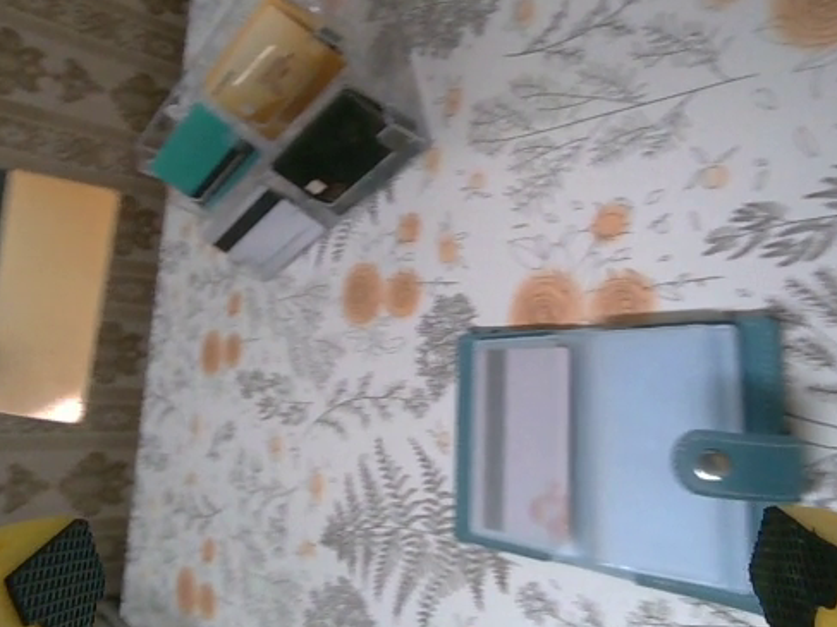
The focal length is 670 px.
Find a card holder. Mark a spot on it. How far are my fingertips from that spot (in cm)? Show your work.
Where the fingertips would meet: at (426, 543), depth ~ 9.3 cm
Card holder: at (636, 469), depth ~ 26.6 cm
Forward = object depth - fingertip depth = 26.6 - 9.3 = 17.3 cm
Right of the fingertips ~ 8.6 cm
Down from the fingertips ~ 3.7 cm
Total distance = sqrt(forward**2 + right**2 + down**2) = sqrt(17.3**2 + 8.6**2 + 3.7**2) = 19.7 cm
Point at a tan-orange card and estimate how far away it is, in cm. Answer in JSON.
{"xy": [26, 289], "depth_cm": 23.0}
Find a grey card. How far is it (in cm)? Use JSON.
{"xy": [525, 435], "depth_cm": 30.9}
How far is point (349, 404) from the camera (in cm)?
42.7
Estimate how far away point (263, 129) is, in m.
0.44
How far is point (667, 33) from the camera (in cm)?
29.1
